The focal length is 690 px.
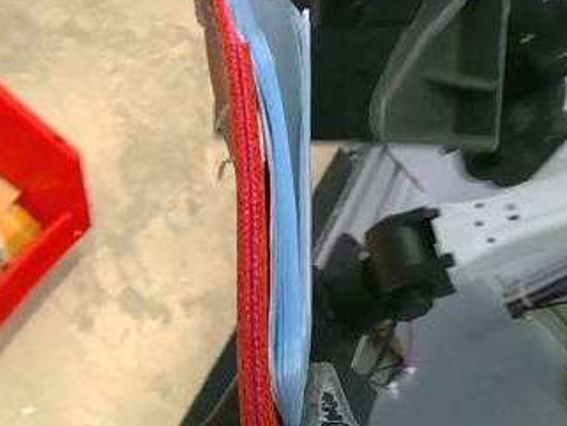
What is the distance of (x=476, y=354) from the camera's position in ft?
2.744

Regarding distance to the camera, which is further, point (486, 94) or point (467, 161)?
point (467, 161)

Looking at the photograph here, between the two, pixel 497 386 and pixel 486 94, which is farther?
pixel 497 386

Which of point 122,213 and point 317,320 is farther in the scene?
point 317,320

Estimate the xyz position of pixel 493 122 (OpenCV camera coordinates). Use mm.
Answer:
(80, -34, 258)

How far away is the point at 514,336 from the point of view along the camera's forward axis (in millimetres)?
925

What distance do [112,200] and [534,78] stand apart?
0.364 meters

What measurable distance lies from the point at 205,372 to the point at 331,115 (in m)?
0.328

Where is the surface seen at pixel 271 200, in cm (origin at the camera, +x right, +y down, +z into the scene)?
(-0.1, -0.1, 9.0)

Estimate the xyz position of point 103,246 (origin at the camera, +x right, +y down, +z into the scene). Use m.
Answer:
(-0.143, 0.028, 0.560)

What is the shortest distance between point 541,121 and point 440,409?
0.441m

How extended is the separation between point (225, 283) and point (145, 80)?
21.7cm

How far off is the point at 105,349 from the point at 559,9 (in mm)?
382

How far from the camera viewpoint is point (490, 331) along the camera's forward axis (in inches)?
34.90

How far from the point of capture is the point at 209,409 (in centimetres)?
55.1

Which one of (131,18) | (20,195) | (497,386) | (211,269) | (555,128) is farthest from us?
(497,386)

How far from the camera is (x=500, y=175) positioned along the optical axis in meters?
0.403

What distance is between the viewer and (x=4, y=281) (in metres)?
0.439

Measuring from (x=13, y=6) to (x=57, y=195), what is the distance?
8.56 inches

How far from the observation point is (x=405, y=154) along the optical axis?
923 millimetres

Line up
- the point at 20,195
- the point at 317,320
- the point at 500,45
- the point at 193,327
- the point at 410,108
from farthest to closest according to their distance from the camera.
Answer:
the point at 317,320 > the point at 193,327 > the point at 20,195 > the point at 500,45 > the point at 410,108

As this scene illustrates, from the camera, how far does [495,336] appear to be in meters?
0.888

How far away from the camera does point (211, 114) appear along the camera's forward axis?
73.0cm
